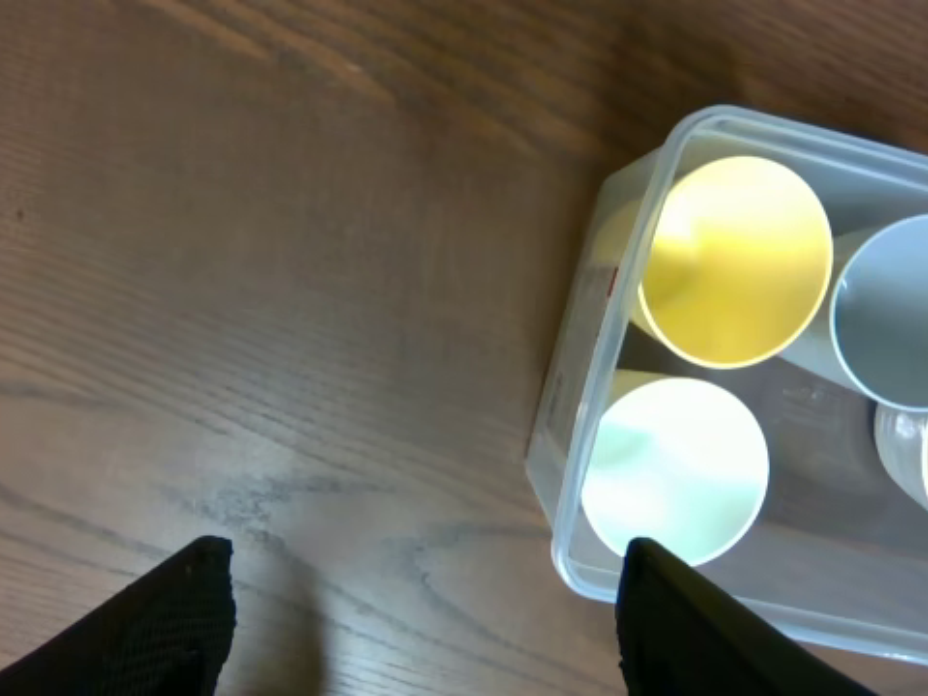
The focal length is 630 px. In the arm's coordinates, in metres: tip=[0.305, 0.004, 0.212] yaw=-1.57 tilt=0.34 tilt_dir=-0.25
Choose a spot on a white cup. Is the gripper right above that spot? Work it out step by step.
White cup: at (917, 337)
Spot straight below the gripper: (376, 359)
Error right in the image ≈ 0.231 m
Error up in the image ≈ 0.019 m
Image right, in the arm's axes = (cos(yaw), sin(yaw)) = (cos(-1.57), sin(-1.57)) = (0.001, -1.000)
Image up, in the arm's axes = (-sin(yaw), cos(yaw)) = (1.000, 0.001)
Move = error right × image right + error up × image up = 0.231 × (0.001, -1.000) + 0.019 × (1.000, 0.001) = (0.019, -0.231) m
New position = tip + move = (0.305, 0.004) + (0.019, -0.231) = (0.324, -0.227) m
Length of the move = √(0.019² + (-0.231)²) = 0.232 m
Lined up (within 0.02 m)? 0.232 ≥ 0.02, so no
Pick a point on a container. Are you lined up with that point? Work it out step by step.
Container: at (847, 567)
Spot straight below the gripper: (376, 359)
Error right in the image ≈ 0.267 m
Error up in the image ≈ -0.120 m
Image right, in the arm's axes = (cos(yaw), sin(yaw)) = (cos(-1.57), sin(-1.57)) = (0.001, -1.000)
Image up, in the arm's axes = (-sin(yaw), cos(yaw)) = (1.000, 0.001)
Move = error right × image right + error up × image up = 0.267 × (0.001, -1.000) + (-0.120) × (1.000, 0.001) = (-0.120, -0.267) m
New position = tip + move = (0.305, 0.004) + (-0.120, -0.267) = (0.185, -0.263) m
Length of the move = √((-0.120)² + (-0.267)²) = 0.293 m
Lined up (within 0.02 m)? 0.293 ≥ 0.02, so no
